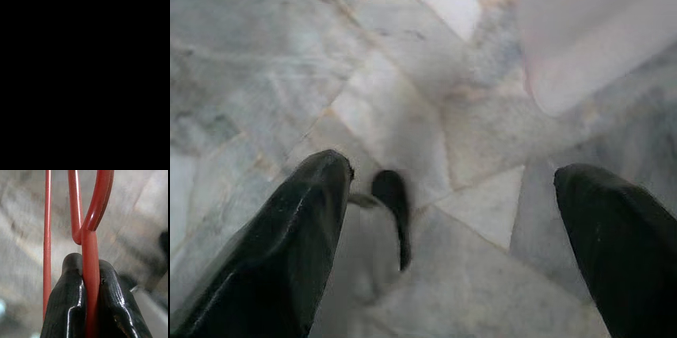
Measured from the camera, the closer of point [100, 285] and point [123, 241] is point [100, 285].
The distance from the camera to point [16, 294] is 69.8 centimetres.
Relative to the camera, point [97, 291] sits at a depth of 6.3 centimetres.
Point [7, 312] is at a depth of 71.7 centimetres.
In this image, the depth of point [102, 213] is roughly 6.3 centimetres.
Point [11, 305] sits 70.9 centimetres from the camera.
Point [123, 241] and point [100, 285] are 59.6 centimetres apart.
